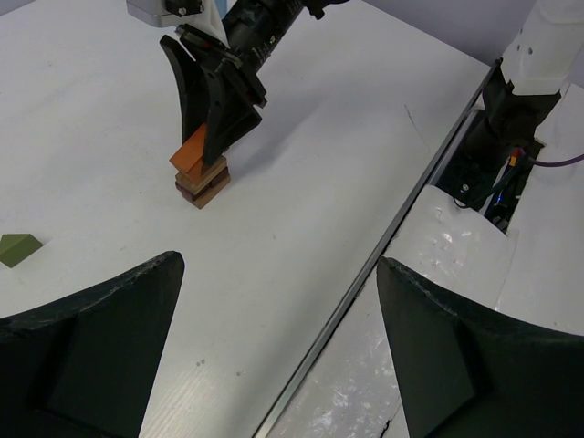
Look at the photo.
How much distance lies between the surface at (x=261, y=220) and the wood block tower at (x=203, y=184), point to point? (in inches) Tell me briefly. From the surface at (x=261, y=220) to the wood block tower at (x=203, y=184) it is 3.3 inches.
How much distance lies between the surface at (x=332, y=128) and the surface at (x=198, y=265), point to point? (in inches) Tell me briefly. From the surface at (x=332, y=128) to the surface at (x=198, y=265) it is 11.3 inches.
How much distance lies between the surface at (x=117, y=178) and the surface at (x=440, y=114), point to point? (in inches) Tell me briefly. From the surface at (x=117, y=178) to the surface at (x=440, y=114) it is 19.8 inches.
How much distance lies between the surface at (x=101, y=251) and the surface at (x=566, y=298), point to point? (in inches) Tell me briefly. From the surface at (x=101, y=251) to the surface at (x=566, y=298) it is 22.8 inches.
